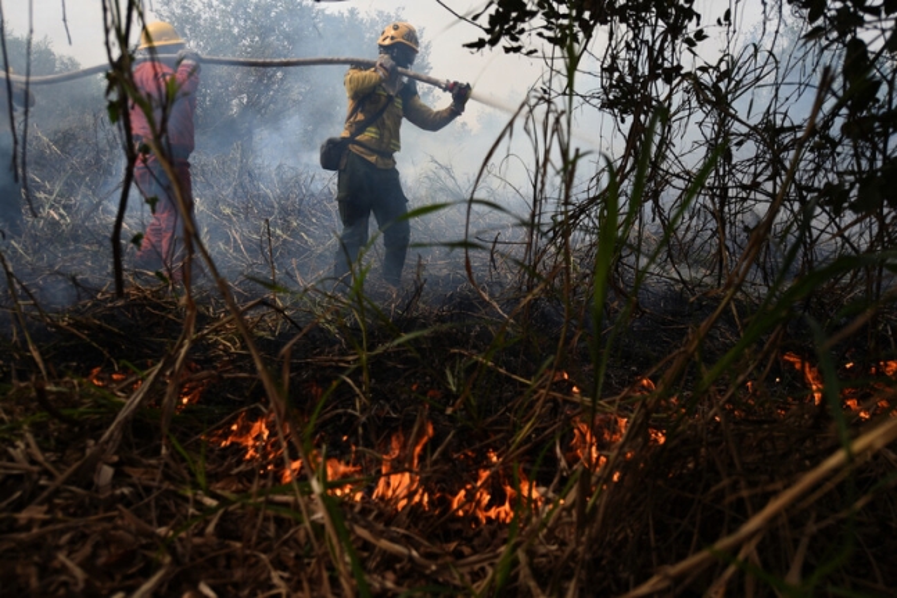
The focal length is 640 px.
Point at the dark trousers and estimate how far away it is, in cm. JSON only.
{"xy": [358, 211], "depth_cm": 446.4}
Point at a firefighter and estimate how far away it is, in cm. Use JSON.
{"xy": [379, 150], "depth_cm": 444.9}
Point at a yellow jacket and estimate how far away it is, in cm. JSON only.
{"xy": [390, 120], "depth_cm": 451.1}
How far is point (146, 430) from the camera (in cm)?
173.8
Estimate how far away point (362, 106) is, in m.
4.411
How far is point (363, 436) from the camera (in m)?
1.907
